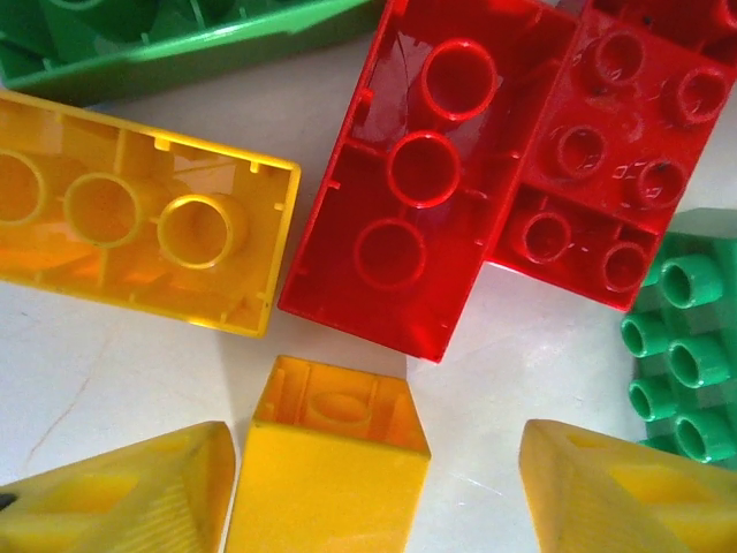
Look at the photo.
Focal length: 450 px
Ignoring the half of the frame that the green brick at (x=679, y=328) is missing from, which half remains to look at, right or left?
Answer: right
In image terms, which way, right or left, should the gripper shift to go from the green brick at (x=679, y=328) over to the yellow-orange lego at (x=336, y=457)?
Answer: left
